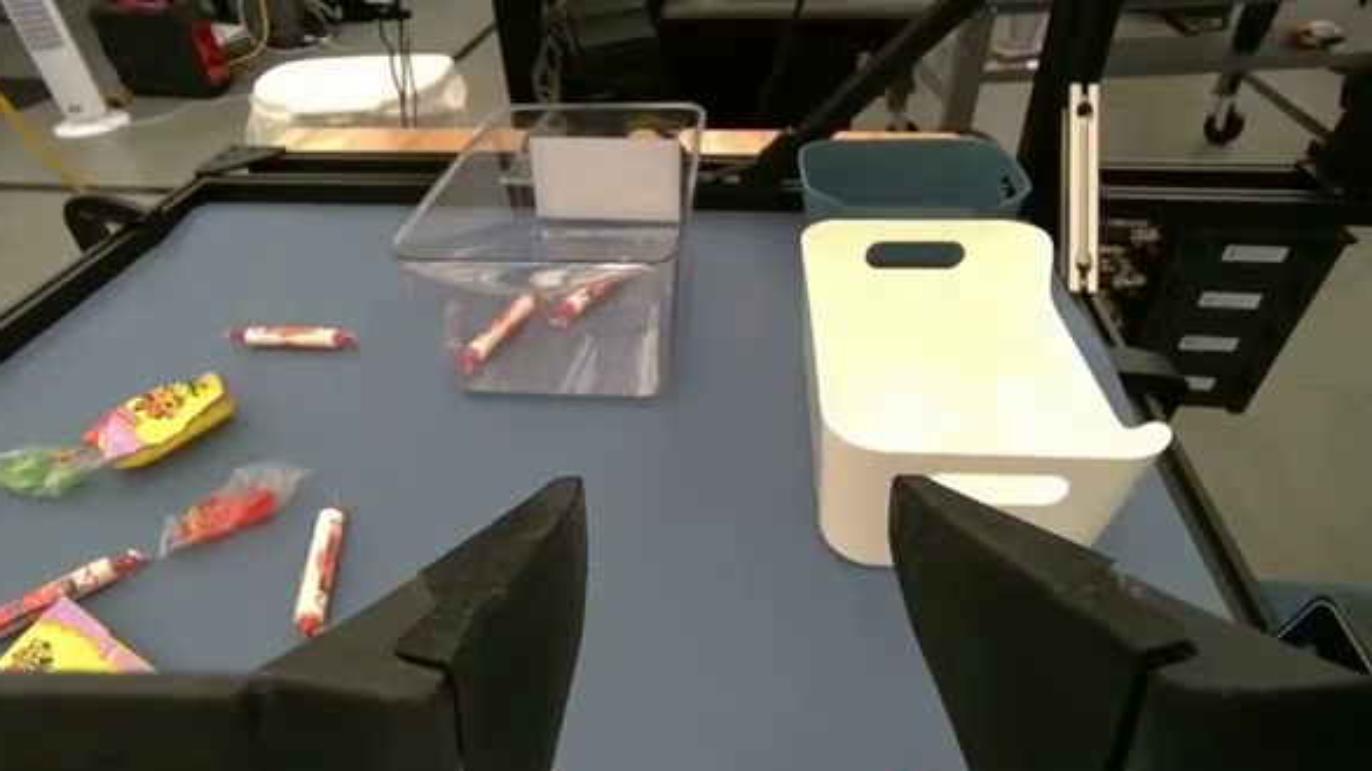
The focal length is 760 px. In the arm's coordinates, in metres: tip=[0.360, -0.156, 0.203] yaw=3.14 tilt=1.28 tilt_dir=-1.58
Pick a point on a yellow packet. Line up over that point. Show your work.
Yellow packet: pixel (169, 415)
Where the gripper would land: below the image
Offset right in the image ≈ -0.294 m
Offset up in the image ≈ 0.262 m
Image right, in the arm's axes = (cos(yaw), sin(yaw)) = (cos(3.14), sin(3.14)) = (-1.000, 0.002)
Image up, in the arm's axes = (-sin(yaw), cos(yaw)) = (-0.002, -1.000)
Move = offset right · image right + offset up · image up = -0.294 · (-1.000, 0.002) + 0.262 · (-0.002, -1.000) = (0.293, -0.263) m
Goal = tip + move = (0.360, -0.156) + (0.293, -0.263) = (0.653, -0.419) m
Distance to move = √(0.293² + (-0.263)²) = 0.394 m
Lined up before the move (within 0.02 m)? 0.394 ≥ 0.02, so no
